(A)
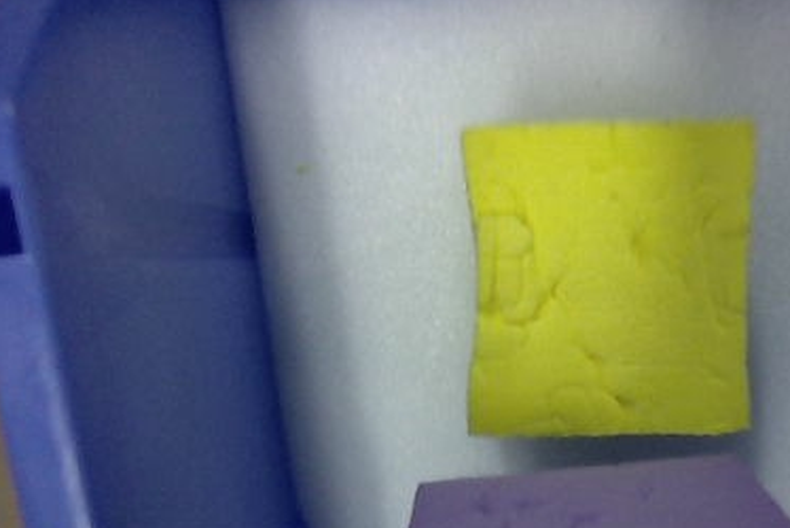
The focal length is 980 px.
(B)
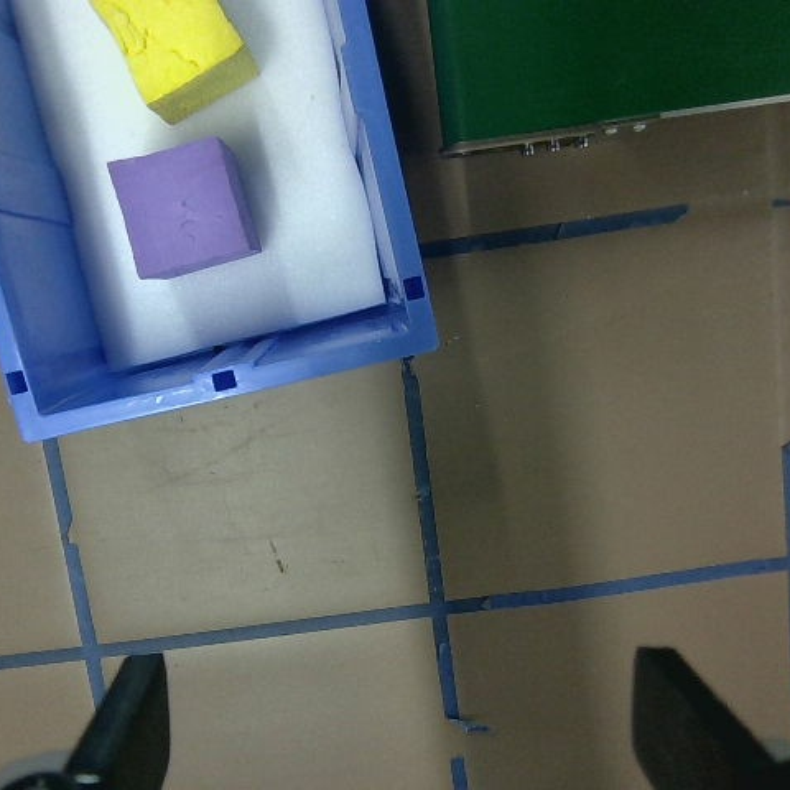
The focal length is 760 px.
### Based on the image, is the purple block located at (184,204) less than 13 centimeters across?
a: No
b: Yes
b

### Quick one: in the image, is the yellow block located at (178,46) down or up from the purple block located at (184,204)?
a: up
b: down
a

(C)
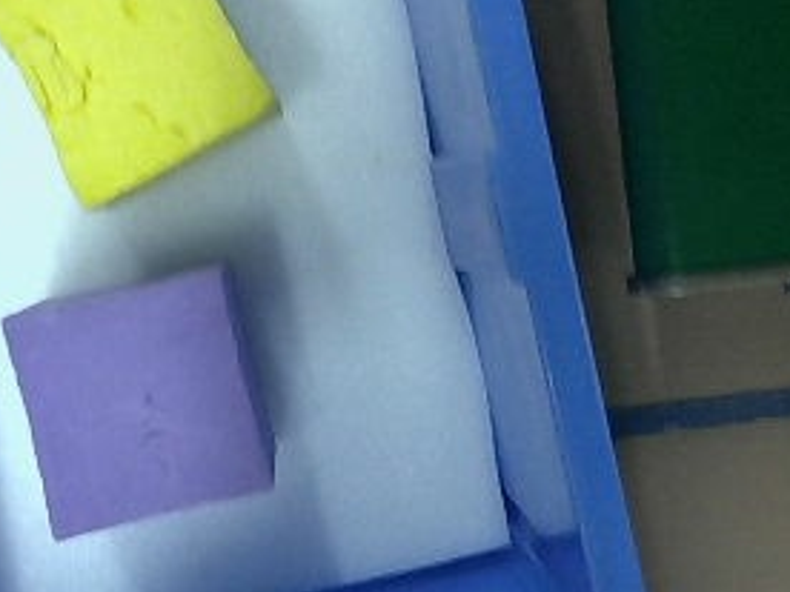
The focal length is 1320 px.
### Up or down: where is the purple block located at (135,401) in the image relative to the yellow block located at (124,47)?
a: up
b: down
b

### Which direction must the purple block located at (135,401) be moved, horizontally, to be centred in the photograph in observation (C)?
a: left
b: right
b

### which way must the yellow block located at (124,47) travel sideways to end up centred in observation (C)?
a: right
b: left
a

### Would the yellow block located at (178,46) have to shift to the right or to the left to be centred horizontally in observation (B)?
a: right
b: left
a

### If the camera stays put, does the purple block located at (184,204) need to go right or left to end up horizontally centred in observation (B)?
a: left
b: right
b

